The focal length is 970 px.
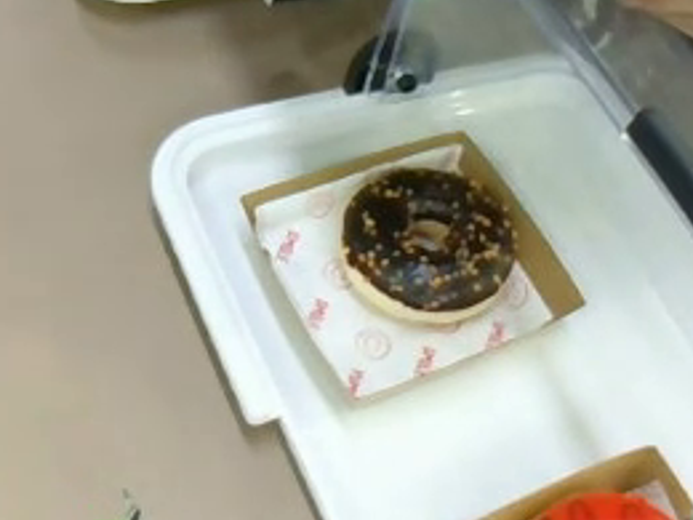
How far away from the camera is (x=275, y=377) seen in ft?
1.534

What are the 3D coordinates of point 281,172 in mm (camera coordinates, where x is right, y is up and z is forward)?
(-37, 49, 536)

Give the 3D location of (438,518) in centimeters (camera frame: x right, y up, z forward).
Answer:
(4.3, -12.4, 44.9)

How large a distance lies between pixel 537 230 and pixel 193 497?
0.229 meters

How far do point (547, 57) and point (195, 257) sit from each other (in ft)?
0.927

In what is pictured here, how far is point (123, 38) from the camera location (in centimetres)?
59.2

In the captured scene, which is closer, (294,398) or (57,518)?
(57,518)

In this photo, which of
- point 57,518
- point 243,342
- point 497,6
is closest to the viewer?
point 57,518

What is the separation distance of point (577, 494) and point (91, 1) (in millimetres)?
429

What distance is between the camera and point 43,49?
577 mm

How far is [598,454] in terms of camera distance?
0.481m

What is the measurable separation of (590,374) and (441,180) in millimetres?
134

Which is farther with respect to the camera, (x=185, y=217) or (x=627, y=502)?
(x=185, y=217)

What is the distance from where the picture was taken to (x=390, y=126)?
0.568 metres

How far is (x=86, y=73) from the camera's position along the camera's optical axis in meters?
0.571

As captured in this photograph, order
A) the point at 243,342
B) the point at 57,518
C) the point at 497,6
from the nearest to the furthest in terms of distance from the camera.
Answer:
the point at 57,518, the point at 243,342, the point at 497,6

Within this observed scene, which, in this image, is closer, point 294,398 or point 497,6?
point 294,398

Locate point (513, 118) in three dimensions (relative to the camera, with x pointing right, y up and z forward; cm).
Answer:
(10.5, 9.0, 59.9)

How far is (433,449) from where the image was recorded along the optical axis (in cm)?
46.9

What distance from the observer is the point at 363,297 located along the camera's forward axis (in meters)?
0.506

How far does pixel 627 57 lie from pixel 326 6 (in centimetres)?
21.1

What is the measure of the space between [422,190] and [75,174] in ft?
0.639

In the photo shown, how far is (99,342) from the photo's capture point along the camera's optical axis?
1.565 ft
